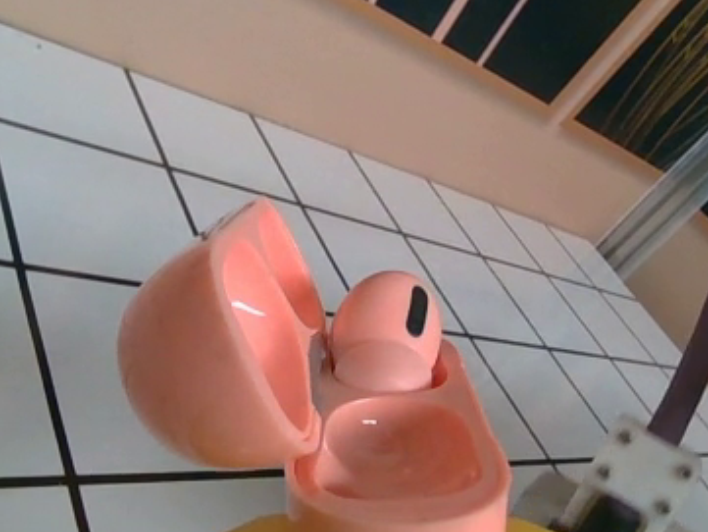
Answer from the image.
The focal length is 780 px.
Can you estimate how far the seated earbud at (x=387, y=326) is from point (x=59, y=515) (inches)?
7.5
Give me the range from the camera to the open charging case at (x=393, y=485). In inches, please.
3.0
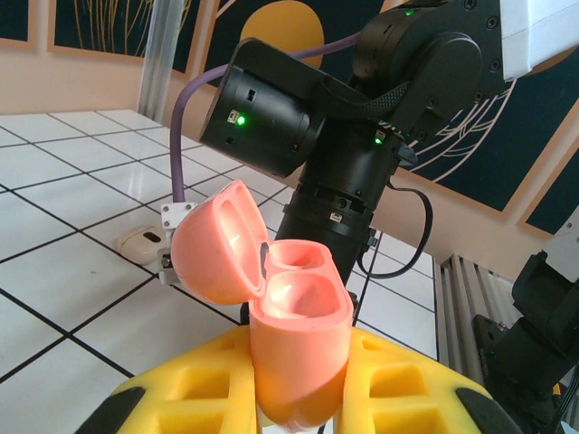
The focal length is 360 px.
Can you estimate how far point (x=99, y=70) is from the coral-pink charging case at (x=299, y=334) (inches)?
30.1
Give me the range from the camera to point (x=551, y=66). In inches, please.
22.2
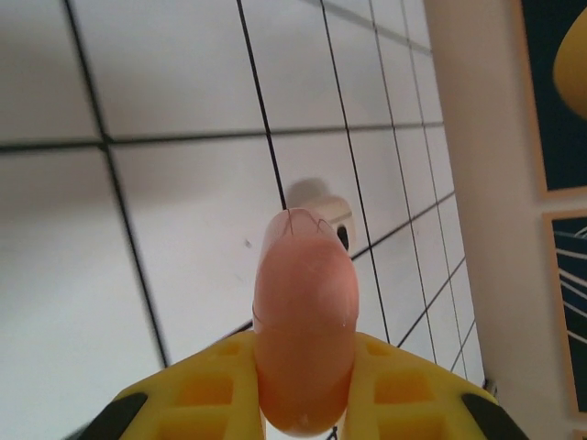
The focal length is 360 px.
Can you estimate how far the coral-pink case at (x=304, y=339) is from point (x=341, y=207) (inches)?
6.8
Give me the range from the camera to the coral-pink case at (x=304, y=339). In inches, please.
2.6
